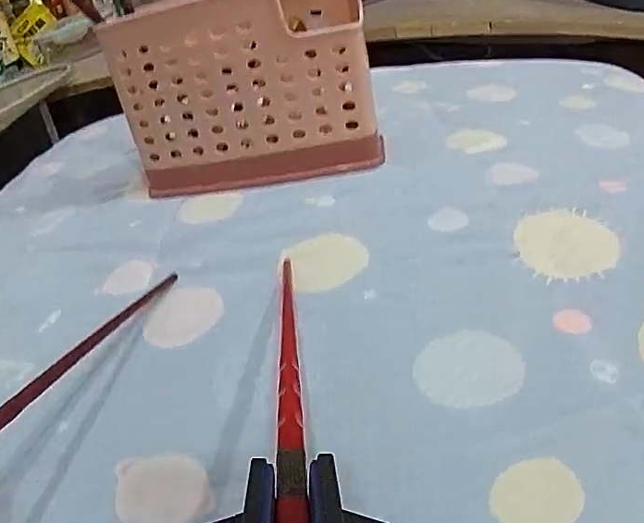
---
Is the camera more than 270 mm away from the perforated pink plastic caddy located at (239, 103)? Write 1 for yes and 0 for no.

1

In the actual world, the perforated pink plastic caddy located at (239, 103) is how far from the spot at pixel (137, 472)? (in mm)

Roughly 258 mm.

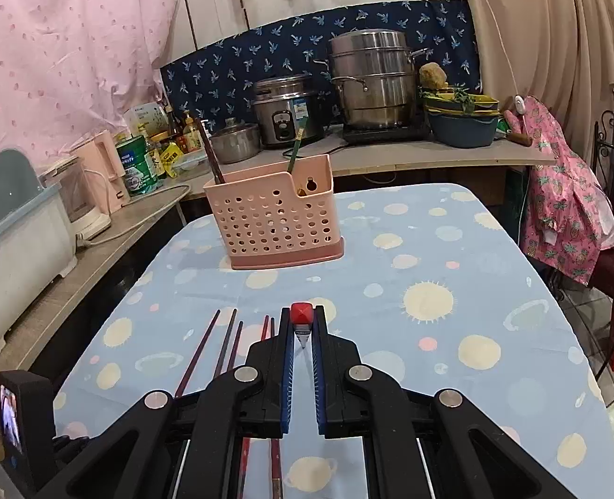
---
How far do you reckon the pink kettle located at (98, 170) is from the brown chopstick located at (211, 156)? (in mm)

Approximately 511 mm.

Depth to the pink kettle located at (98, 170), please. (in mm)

658 mm, roughly.

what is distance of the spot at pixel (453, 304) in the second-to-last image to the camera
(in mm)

275 mm, roughly.

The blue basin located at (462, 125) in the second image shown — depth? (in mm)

Roughly 658 mm.

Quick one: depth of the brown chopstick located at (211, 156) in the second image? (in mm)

Depth: 427 mm.

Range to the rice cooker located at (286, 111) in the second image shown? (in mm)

The depth is 903 mm.

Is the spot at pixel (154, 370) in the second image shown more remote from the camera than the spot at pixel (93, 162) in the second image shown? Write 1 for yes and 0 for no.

0

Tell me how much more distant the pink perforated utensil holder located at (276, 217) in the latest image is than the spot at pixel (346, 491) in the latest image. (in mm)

Looks like 239 mm.

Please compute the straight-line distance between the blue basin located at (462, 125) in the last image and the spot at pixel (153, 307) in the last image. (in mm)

~832 mm

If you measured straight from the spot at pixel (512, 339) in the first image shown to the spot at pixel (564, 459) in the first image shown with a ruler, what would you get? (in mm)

Looks like 68 mm.

